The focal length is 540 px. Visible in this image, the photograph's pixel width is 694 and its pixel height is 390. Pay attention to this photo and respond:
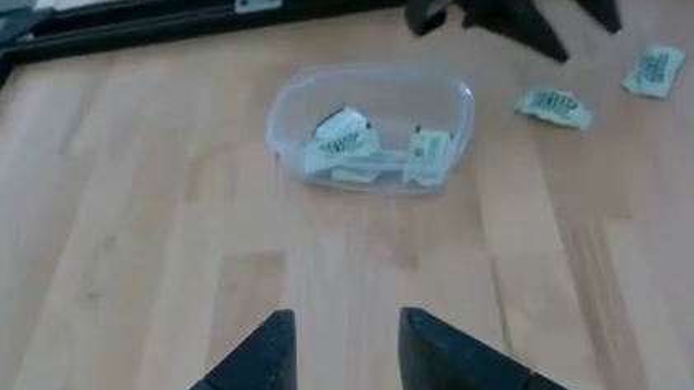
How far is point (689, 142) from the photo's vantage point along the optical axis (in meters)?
0.402

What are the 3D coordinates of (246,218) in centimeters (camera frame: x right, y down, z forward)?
(-7.9, 1.8, 40.9)

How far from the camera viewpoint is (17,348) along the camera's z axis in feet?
1.180

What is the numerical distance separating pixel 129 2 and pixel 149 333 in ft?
1.389

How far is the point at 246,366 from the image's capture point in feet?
0.250

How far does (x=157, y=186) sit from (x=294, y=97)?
139mm

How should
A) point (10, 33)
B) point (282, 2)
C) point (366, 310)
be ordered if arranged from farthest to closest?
point (10, 33) → point (282, 2) → point (366, 310)

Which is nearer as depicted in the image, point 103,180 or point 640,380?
point 640,380

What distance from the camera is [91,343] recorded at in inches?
14.01

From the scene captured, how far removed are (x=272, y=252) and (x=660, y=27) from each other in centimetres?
37.7

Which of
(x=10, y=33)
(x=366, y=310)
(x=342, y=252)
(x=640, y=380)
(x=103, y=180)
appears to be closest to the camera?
(x=640, y=380)

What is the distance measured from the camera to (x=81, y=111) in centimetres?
52.7

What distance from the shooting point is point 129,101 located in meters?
0.525

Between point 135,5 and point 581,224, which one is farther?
point 135,5

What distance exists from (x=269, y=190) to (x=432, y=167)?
0.128 metres

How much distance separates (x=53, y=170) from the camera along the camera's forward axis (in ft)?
1.559

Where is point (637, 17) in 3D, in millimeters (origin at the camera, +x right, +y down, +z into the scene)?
(249, -153, 497)

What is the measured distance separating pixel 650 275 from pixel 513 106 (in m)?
0.170

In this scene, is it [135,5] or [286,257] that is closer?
[286,257]

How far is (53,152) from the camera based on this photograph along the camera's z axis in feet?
1.615

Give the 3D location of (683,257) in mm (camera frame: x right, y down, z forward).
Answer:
(206, 39, 346)

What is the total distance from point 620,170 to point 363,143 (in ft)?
0.599

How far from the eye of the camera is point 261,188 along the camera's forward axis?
428 millimetres
